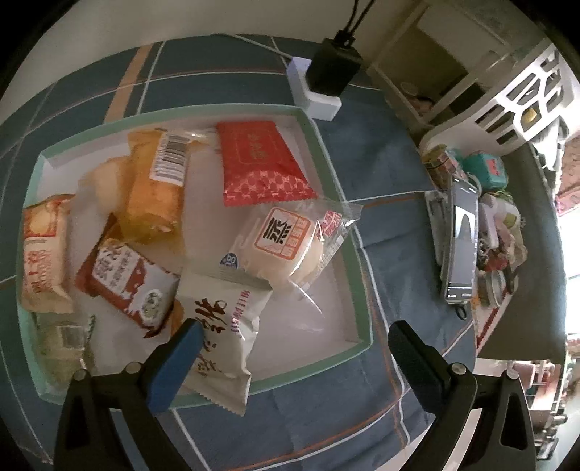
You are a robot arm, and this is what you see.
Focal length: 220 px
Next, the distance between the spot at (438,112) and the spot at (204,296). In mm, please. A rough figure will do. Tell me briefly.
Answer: Approximately 511 mm.
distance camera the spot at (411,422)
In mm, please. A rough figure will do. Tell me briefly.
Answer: Roughly 195 mm from the viewpoint.
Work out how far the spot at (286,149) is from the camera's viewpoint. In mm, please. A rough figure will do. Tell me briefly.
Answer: Somewhere near 175 mm.
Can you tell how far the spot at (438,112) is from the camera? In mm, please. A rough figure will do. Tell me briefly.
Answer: Close to 317 mm.
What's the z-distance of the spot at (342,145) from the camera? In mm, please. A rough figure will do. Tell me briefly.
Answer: The depth is 246 mm.
